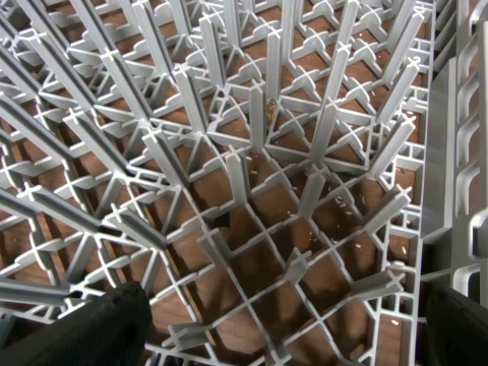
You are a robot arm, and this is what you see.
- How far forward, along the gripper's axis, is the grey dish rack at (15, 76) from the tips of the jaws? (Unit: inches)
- 9 in
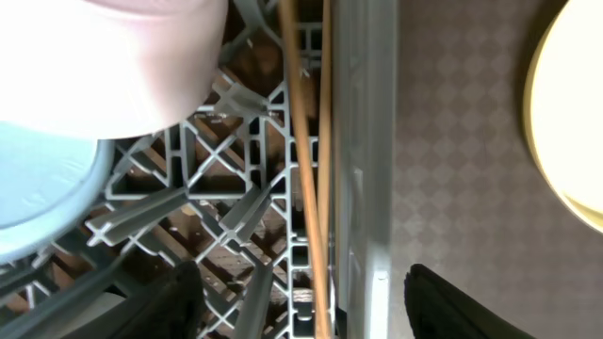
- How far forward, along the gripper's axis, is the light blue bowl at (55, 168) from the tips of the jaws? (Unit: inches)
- 2 in
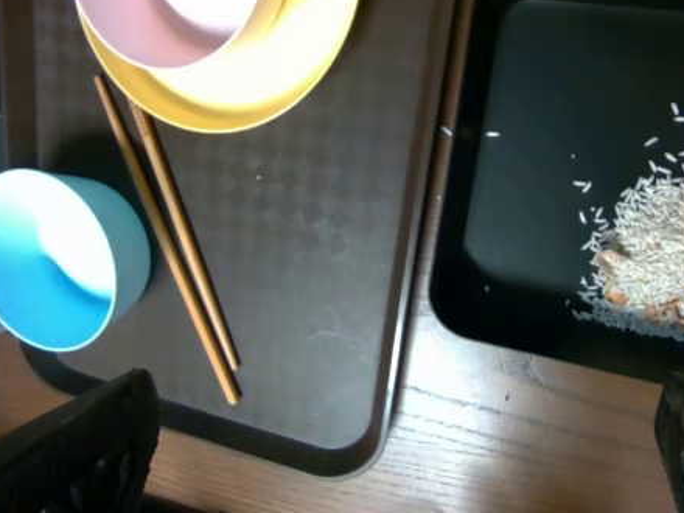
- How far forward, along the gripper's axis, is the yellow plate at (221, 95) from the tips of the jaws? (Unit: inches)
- 10 in
